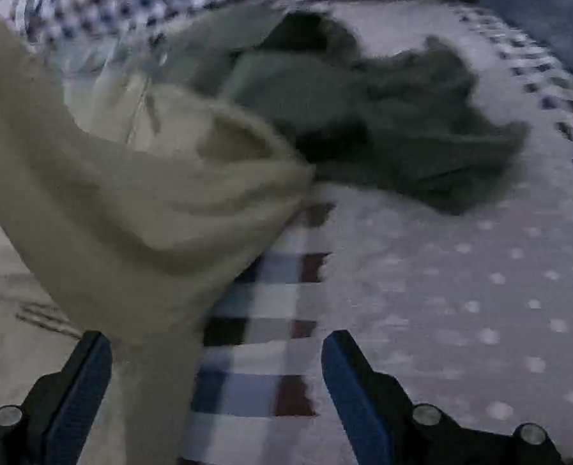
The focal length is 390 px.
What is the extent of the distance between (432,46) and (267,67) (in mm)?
153

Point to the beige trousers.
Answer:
(71, 188)

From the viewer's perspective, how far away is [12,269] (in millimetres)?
243

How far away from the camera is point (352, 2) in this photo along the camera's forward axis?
64.4 cm

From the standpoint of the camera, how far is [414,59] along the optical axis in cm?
28.6

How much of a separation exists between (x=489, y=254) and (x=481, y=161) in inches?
2.56

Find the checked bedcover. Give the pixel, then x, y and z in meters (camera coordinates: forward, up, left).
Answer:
[480, 303], at (0.195, -0.038, -0.108)

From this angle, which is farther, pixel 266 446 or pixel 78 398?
pixel 266 446

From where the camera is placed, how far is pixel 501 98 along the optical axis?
36.3 cm

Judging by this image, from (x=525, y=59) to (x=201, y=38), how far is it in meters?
0.428

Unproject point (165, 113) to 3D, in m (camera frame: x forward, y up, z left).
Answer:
(0.317, 0.104, 0.102)

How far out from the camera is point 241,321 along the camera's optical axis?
0.692 feet

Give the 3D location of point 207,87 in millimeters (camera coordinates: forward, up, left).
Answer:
(321, 127, 65)

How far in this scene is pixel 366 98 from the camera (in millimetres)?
280

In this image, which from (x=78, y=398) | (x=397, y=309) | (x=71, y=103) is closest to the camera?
(x=78, y=398)

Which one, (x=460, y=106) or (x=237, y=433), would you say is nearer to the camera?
(x=237, y=433)

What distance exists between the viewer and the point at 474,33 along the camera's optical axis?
511mm

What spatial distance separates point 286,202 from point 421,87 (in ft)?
0.454

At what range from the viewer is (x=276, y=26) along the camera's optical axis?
319 millimetres
